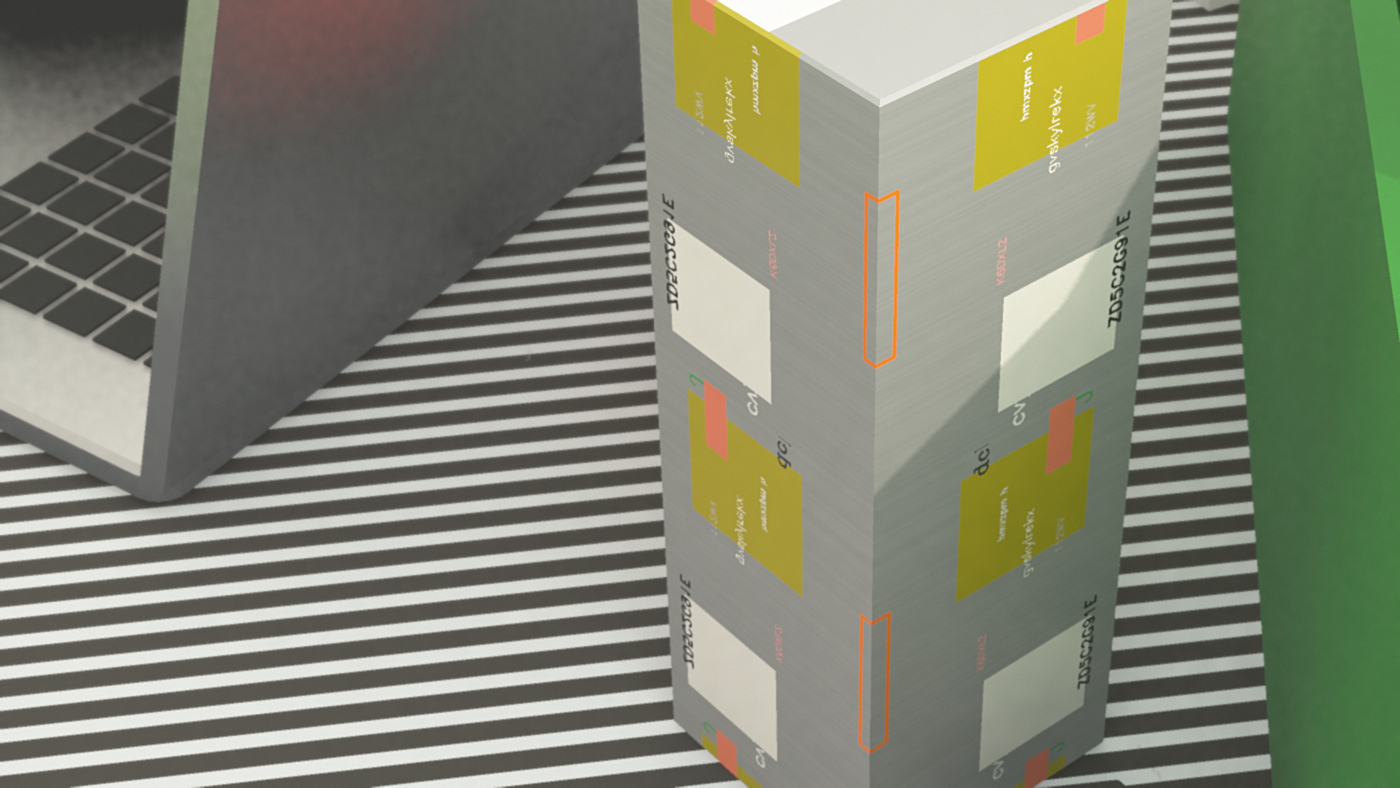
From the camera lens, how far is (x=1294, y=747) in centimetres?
54.8

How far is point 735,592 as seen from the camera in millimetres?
554

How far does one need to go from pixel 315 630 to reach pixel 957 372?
0.210 metres

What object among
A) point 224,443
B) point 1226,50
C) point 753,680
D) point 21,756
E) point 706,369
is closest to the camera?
point 706,369

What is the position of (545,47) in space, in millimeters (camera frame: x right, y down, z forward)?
(-41, -92, 698)

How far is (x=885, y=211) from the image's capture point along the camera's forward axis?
45.4 cm

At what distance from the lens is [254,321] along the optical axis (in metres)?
0.648

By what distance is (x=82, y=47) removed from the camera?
2.718 ft

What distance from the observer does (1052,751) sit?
583mm

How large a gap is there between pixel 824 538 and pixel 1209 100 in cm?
34.2

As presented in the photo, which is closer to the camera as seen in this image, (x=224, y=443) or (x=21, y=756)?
(x=21, y=756)

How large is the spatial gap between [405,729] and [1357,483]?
237mm

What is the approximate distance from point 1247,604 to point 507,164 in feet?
0.774

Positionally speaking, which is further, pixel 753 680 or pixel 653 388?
pixel 653 388

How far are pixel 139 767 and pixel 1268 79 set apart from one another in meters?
0.329

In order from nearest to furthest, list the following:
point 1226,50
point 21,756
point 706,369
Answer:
point 706,369 → point 21,756 → point 1226,50

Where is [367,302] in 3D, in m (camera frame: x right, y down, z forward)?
(-0.088, -0.024, 0.699)

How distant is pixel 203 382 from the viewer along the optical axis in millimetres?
644

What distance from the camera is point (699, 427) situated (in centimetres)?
53.7

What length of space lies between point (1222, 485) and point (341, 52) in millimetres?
246

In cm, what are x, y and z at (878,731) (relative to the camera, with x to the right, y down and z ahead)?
(3.6, 6.9, 53.4)

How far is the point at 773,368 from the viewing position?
1.650 ft

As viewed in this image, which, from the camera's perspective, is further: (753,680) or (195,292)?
(195,292)
